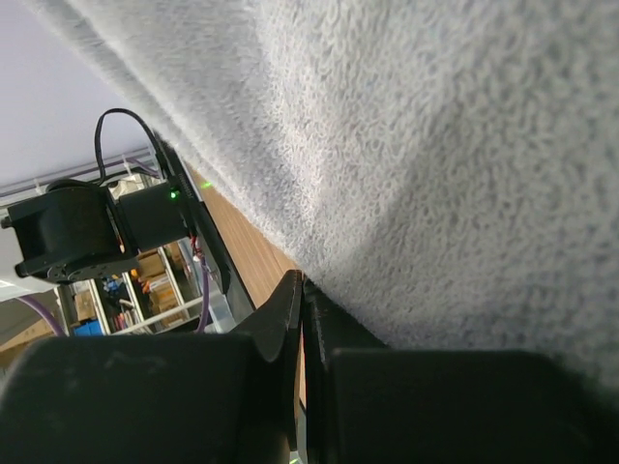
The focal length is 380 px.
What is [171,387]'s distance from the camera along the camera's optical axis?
32 mm

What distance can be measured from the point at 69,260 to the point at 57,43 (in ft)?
1.167

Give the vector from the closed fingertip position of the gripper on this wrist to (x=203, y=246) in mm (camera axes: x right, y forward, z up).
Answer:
(-105, 232, 3)

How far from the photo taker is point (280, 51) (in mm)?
89

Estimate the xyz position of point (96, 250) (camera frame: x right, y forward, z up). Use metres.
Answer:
(-0.191, 0.334, -0.017)

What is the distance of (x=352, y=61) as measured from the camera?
2.84 inches

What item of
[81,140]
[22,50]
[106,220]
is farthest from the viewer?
[81,140]

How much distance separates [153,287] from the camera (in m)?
3.640

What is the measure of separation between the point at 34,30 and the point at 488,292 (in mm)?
623

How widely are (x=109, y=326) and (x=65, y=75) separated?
3.347 m

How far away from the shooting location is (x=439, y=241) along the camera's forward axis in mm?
71

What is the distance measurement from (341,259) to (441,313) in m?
0.033

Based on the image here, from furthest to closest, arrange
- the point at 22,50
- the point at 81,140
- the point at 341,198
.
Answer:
1. the point at 81,140
2. the point at 22,50
3. the point at 341,198

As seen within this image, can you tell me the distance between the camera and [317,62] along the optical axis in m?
0.080

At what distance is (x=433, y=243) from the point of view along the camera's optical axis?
72mm

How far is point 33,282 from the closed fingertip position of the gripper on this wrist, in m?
0.299

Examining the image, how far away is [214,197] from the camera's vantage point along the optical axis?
0.296 m

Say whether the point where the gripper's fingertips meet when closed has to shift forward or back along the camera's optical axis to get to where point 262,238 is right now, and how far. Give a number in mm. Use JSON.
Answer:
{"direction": "forward", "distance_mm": 55}

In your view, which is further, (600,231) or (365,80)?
(365,80)

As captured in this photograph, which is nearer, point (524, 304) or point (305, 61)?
point (524, 304)

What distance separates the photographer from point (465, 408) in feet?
0.101

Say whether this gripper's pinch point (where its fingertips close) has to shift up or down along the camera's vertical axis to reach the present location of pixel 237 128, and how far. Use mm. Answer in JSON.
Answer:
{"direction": "up", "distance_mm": 49}

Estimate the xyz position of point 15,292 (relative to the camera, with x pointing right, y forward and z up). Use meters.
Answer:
(-0.256, 0.325, -0.053)

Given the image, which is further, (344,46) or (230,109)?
(230,109)

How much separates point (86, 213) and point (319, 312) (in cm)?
32.3

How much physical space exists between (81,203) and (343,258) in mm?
327

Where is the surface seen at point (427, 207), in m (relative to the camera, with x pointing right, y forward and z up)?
(0.022, 0.070, 0.005)
